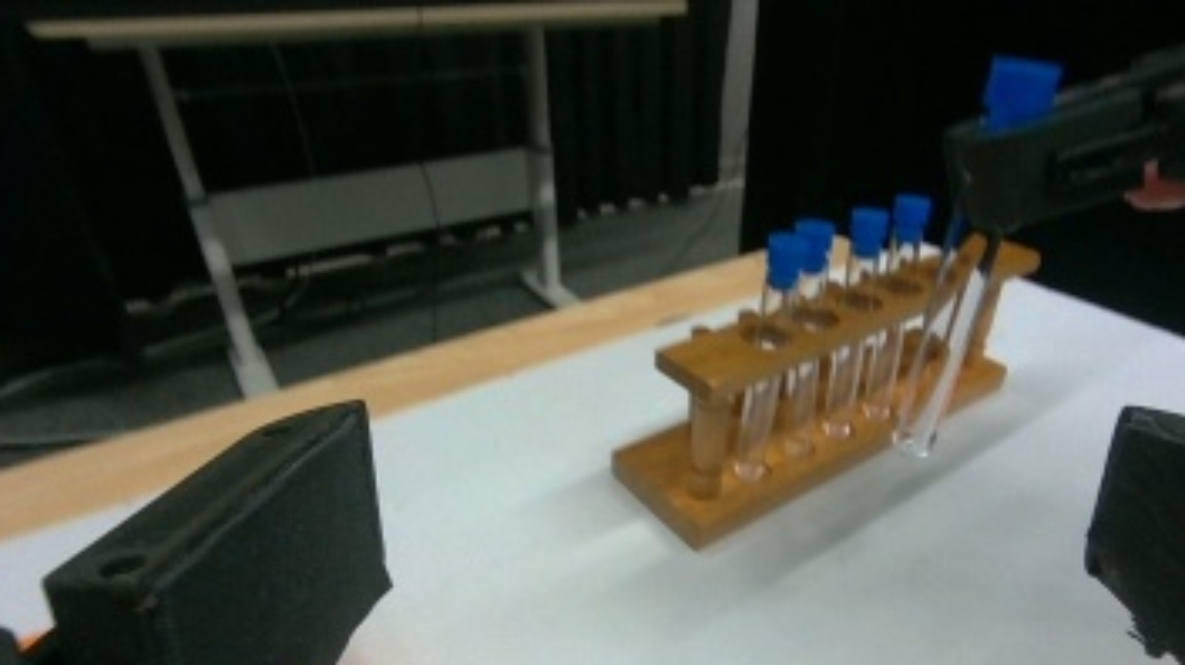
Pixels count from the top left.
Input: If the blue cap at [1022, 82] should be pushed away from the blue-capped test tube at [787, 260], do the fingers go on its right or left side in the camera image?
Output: left
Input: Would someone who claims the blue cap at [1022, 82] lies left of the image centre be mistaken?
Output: yes
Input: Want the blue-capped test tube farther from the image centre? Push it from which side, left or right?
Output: left
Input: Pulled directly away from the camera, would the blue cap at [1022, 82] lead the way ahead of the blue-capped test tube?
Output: no
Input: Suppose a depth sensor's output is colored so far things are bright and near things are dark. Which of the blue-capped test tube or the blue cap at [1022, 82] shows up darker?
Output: the blue cap
